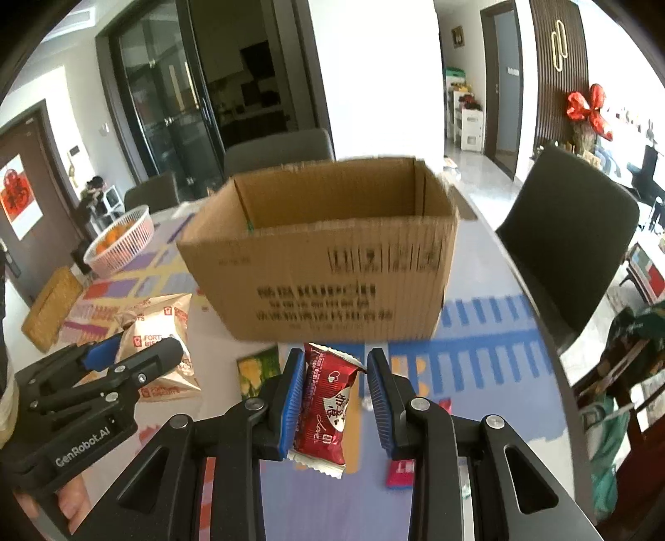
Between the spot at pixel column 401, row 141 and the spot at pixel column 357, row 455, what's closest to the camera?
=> The spot at pixel column 357, row 455.
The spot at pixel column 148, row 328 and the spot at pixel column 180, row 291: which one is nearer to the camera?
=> The spot at pixel column 148, row 328.
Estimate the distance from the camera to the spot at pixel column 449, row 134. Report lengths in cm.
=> 306.6 cm.
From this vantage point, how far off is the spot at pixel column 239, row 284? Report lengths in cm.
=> 21.3 cm.
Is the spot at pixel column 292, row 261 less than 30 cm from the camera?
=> Yes.
